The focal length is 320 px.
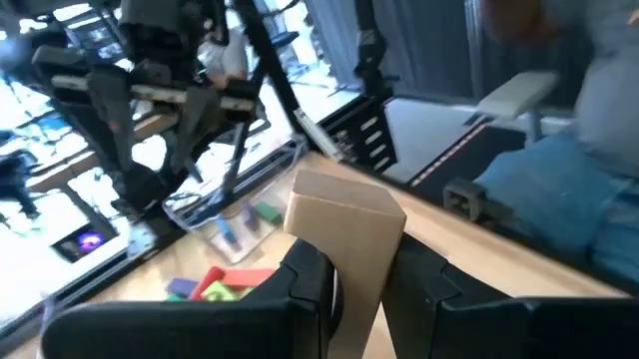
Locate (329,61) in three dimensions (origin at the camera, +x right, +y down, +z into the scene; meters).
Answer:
(0.074, -1.219, 3.243)

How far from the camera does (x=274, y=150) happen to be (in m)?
0.762

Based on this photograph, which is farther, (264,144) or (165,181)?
(264,144)

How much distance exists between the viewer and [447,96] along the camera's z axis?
2360 mm

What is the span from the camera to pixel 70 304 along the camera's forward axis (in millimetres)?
602

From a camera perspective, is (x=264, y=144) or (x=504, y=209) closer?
(x=504, y=209)

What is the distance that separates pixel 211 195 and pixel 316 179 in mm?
655

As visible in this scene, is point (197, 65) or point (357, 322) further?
point (197, 65)

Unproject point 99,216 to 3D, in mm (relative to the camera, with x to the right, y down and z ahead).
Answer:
(-1246, 192, 1789)

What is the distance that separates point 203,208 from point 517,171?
673 millimetres

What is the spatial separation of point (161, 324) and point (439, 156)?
2.029m

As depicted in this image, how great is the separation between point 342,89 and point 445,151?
165.0cm

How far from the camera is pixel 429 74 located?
2.376 metres

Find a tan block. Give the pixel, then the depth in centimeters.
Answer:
(344, 224), 8.2 centimeters

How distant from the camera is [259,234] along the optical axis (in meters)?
0.581

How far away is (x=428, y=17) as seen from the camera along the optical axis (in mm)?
2093

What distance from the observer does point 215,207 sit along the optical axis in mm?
684

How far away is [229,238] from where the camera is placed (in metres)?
0.599
